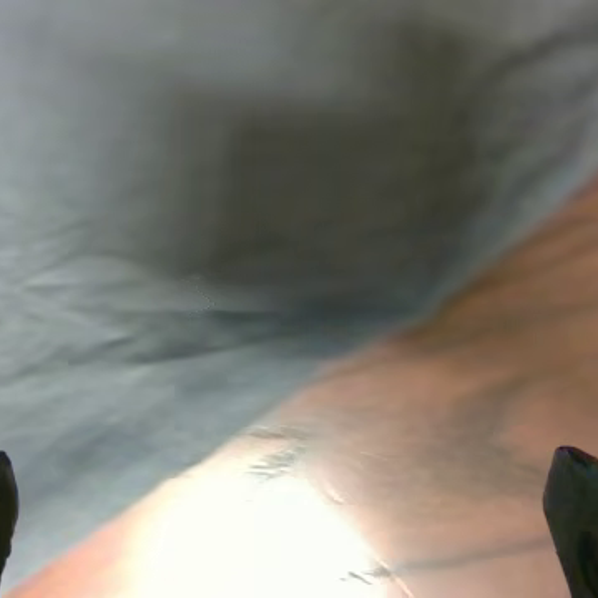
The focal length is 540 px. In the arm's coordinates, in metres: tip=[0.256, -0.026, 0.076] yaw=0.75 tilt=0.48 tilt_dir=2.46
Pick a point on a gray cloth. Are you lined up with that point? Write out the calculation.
Gray cloth: pixel (108, 201)
Where the gripper would land: (295, 412)
Offset right in the picture: about -0.066 m
Offset up in the picture: about 0.073 m
Picture right, in the arm's axes = (cos(yaw), sin(yaw)) = (cos(0.75), sin(0.75)) = (0.732, 0.682)
Picture up, in the arm's axes = (-sin(yaw), cos(yaw)) = (-0.682, 0.732)
Move = offset right * picture right + offset up * picture up = -0.066 * (0.732, 0.682) + 0.073 * (-0.682, 0.732) = (-0.098, 0.008) m
Goal = tip + move = (0.256, -0.026) + (-0.098, 0.008) = (0.158, -0.018) m
Distance to move = sqrt((-0.098)^2 + 0.008^2) = 0.098 m
Lined up (within 0.02 m)? 0.098 >= 0.02, so no
